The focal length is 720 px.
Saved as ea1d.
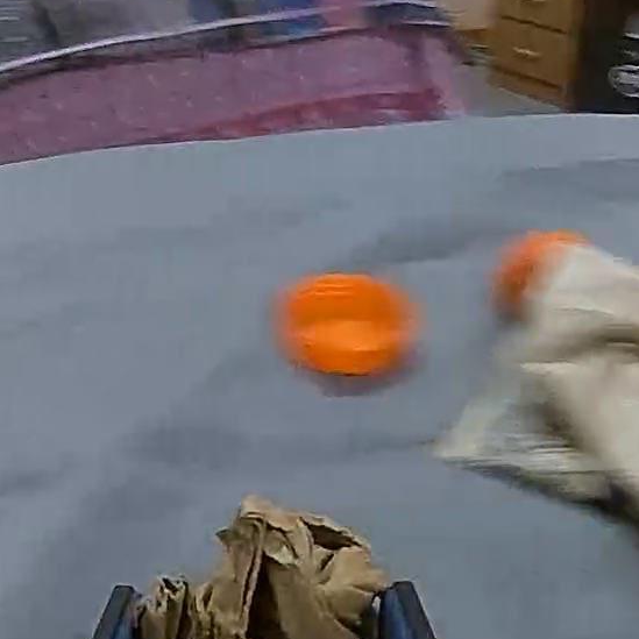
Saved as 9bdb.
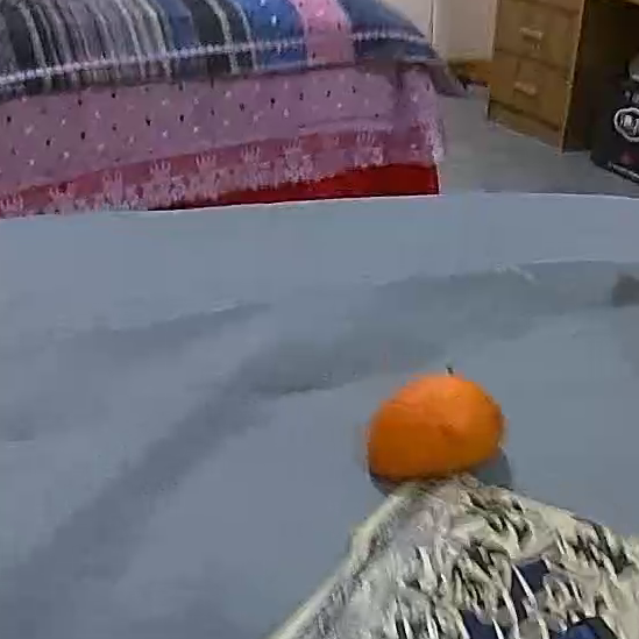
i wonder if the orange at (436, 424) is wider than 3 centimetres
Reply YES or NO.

YES

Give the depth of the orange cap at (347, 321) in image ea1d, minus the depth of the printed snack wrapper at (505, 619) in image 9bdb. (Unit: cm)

6.7 centimetres

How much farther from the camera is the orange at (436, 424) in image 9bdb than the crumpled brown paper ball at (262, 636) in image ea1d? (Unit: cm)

10.2 centimetres

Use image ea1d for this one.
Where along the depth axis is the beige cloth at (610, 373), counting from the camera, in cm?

roughly 18.9 centimetres

